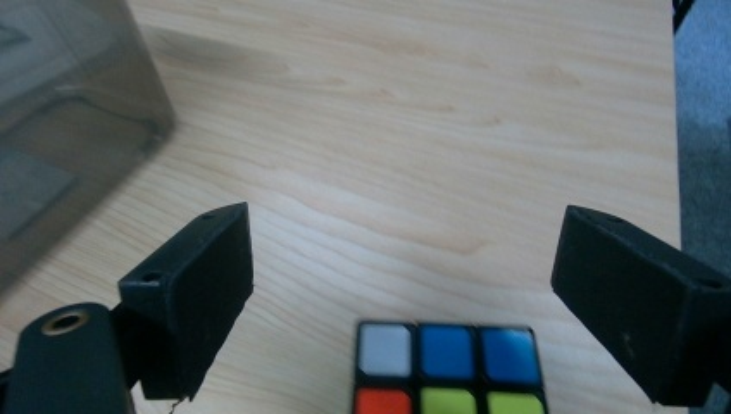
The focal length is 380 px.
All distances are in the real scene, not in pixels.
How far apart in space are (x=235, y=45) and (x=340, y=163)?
0.169 m

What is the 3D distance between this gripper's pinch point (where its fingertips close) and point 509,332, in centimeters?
4.7

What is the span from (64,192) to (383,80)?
0.225 m

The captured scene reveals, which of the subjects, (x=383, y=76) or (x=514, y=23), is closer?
(x=383, y=76)

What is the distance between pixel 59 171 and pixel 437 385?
26.4 cm

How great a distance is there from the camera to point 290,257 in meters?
0.199

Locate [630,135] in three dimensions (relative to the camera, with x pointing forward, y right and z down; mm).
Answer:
(240, 172, -47)

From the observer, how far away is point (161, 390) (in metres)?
0.065

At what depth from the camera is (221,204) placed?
0.725ft

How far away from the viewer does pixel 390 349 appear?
113mm

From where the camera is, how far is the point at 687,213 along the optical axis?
0.920 metres

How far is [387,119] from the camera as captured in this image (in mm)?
257

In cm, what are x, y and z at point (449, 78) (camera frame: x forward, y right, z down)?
(28.1, 6.4, -9.8)

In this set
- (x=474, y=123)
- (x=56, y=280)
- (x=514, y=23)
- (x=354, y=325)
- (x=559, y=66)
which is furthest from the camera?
(x=514, y=23)

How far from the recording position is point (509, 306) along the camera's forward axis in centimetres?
17.8

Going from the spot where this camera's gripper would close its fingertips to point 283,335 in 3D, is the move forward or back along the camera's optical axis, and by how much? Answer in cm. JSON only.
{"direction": "forward", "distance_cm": 6.2}

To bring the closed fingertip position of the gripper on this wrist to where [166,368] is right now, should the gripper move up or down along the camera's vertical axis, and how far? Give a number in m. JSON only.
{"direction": "down", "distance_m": 0.019}

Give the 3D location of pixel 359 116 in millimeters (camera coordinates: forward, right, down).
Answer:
(261, -3, -64)

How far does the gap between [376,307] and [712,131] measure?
1370mm

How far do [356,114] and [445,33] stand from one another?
0.125 meters

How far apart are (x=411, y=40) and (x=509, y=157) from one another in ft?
0.474

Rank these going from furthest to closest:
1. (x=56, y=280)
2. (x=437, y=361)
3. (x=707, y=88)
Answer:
(x=707, y=88), (x=56, y=280), (x=437, y=361)

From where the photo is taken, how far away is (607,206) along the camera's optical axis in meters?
0.209

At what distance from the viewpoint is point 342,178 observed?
22.9cm

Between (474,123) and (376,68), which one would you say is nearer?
(474,123)

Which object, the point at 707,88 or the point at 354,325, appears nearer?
the point at 354,325

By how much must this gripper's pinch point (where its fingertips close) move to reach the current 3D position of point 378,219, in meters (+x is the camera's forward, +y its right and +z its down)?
(0.097, -0.001, -0.002)
